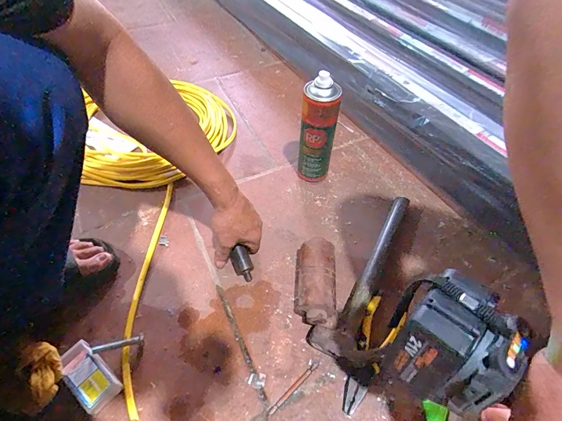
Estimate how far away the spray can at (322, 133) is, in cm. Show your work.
Edges: (326, 70), (309, 181)
True span: about 20.7 cm
Span in pixels = sqrt((326 - 309)^2 + (181 - 70)^2) = 112 px
Focal length: about 320 px
Distance = focal length * true span / span in pixels = 320 * 20.7 / 112 = 59.1 cm
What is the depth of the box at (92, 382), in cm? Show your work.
Edges: (66, 351), (108, 403)
True span: about 8.9 cm
Span in pixels = sqrt((108 - 66)^2 + (403 - 351)^2) = 67 px
Distance = focal length * true span / span in pixels = 320 * 8.9 / 67 = 42.5 cm
